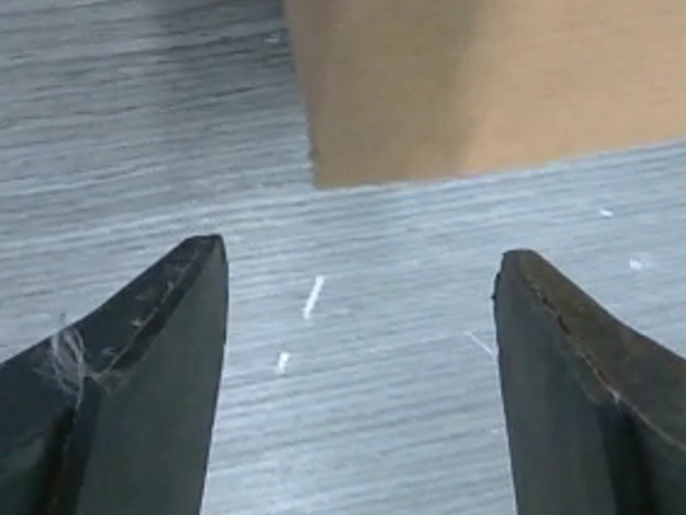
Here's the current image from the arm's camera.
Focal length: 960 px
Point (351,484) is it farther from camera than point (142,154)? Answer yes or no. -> yes
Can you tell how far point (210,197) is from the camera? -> about 19.5 cm
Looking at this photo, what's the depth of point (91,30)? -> about 17.5 cm
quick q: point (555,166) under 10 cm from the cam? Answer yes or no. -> no
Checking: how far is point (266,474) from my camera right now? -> about 22.8 cm
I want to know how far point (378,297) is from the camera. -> about 21.4 cm
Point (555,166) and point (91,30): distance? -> about 10.3 cm
